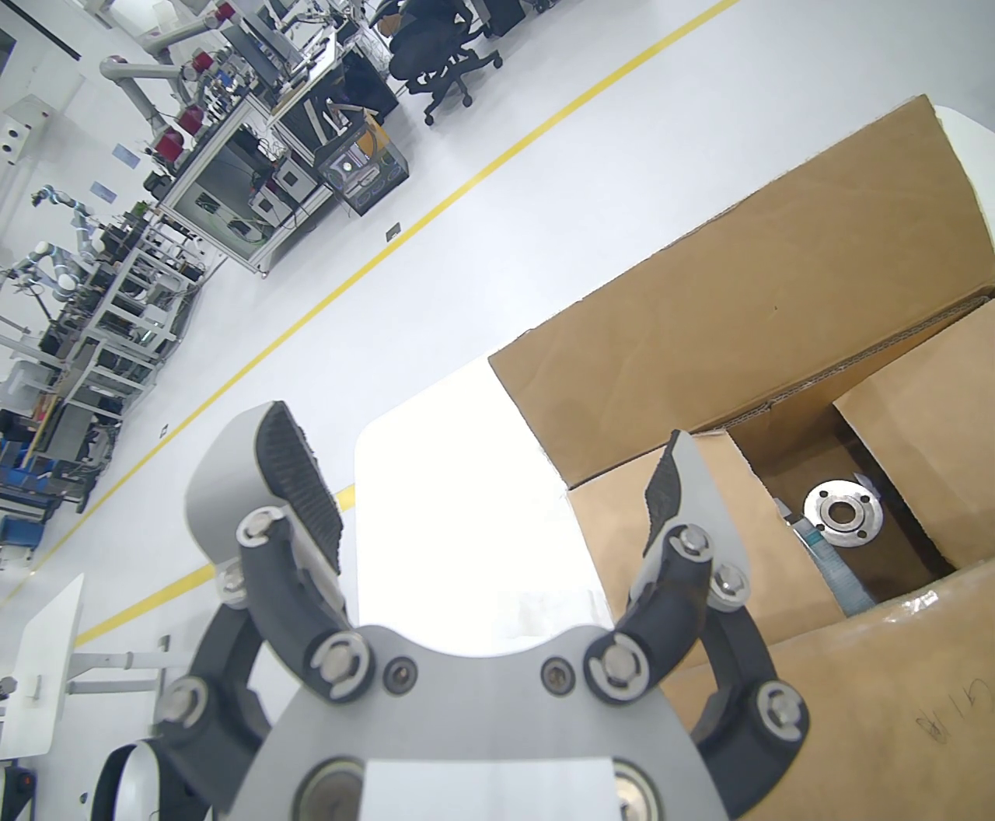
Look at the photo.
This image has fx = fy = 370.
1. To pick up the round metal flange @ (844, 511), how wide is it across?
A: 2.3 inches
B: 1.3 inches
A
